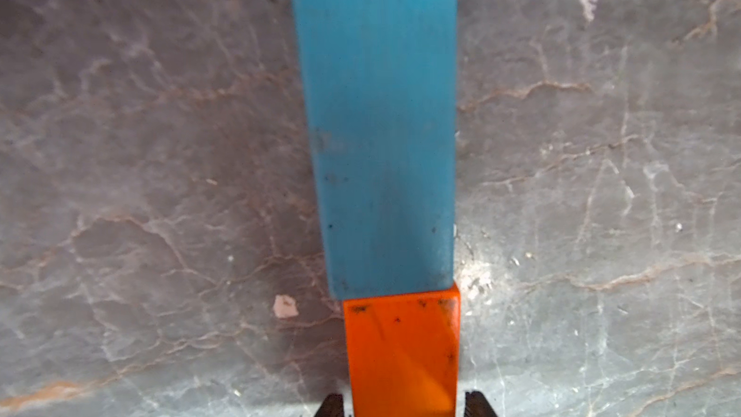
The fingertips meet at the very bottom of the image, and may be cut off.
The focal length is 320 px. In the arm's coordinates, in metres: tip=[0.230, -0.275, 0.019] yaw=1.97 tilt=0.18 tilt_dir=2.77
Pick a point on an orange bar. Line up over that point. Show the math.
Orange bar: at (404, 380)
Where the gripper would land: (404, 408)
Error right in the picture ≈ -0.001 m
Error up in the picture ≈ 0.017 m
Picture right, in the arm's axes = (cos(yaw), sin(yaw)) = (cos(1.97), sin(1.97)) = (-0.389, 0.921)
Picture up, in the arm's axes = (-sin(yaw), cos(yaw)) = (-0.921, -0.389)
Move = error right × picture right + error up × picture up = -0.001 × (-0.389, 0.921) + 0.017 × (-0.921, -0.389) = (-0.015, -0.008) m
Goal = tip + move = (0.230, -0.275) + (-0.015, -0.008) = (0.215, -0.283) m
Length of the move = √((-0.015)² + (-0.008)²) = 0.017 m
Already lined up (within 0.02 m)? 0.017 < 0.02, so yes
